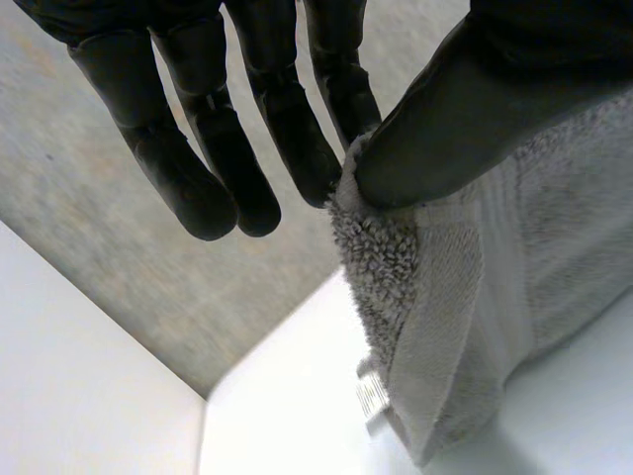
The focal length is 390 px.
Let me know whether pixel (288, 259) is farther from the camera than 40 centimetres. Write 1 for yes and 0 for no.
1

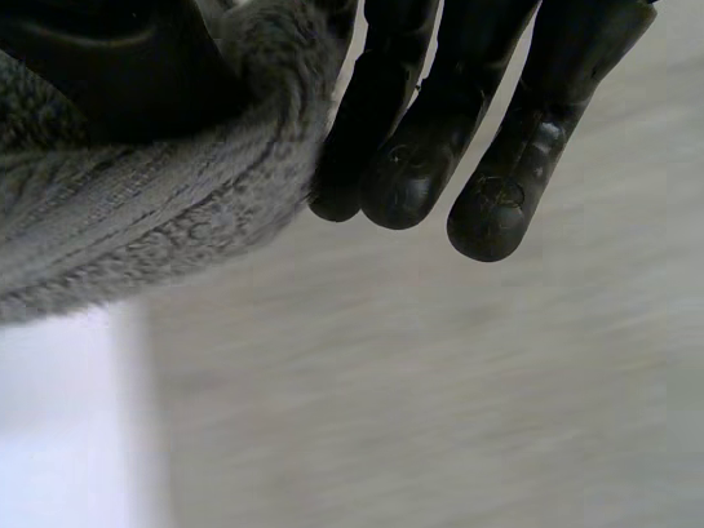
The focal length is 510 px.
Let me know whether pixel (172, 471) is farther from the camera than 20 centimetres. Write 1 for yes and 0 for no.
1

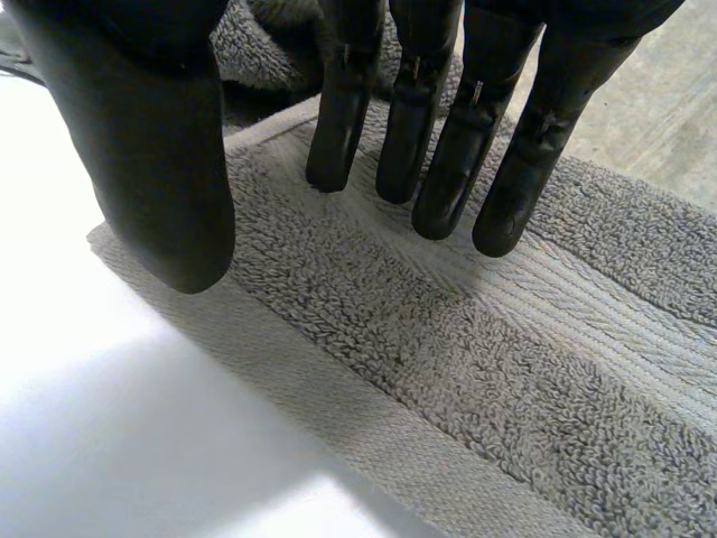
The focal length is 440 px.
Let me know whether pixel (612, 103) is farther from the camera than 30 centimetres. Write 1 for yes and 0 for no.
1

